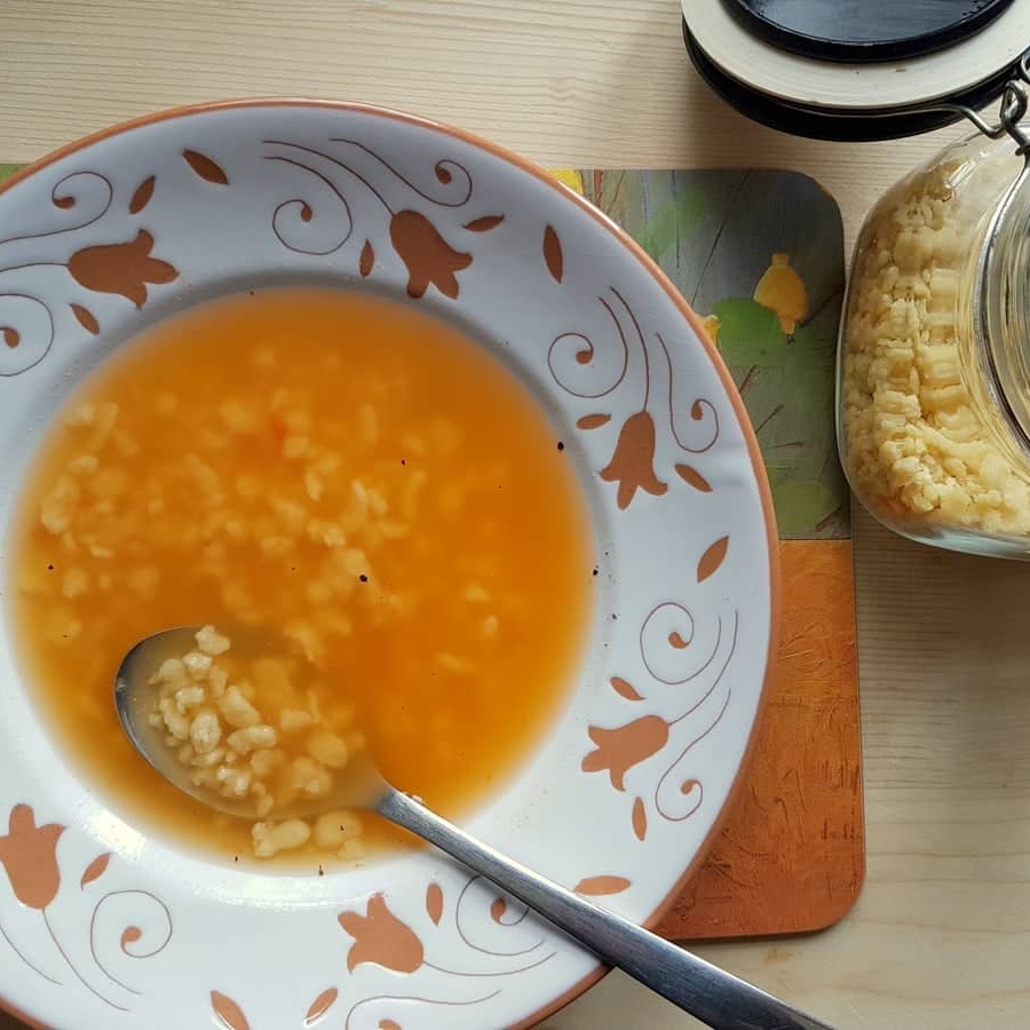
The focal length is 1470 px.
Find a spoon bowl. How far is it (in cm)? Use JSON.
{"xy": [179, 775], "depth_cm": 35.9}
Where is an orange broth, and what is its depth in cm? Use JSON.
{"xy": [231, 552], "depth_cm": 36.4}
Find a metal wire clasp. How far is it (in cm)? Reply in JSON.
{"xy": [1016, 97], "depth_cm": 33.7}
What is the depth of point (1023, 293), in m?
0.317
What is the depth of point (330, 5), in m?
0.373
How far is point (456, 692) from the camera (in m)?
0.364
